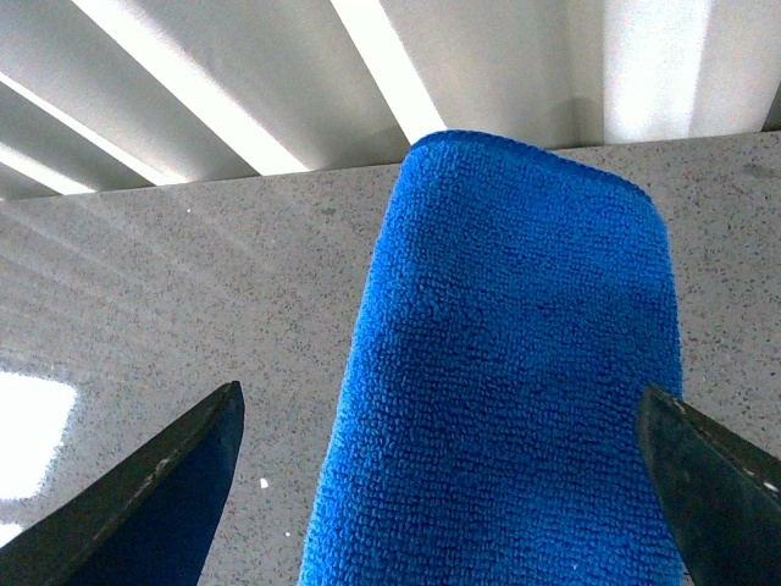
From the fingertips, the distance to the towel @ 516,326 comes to 4.2 centimetres.
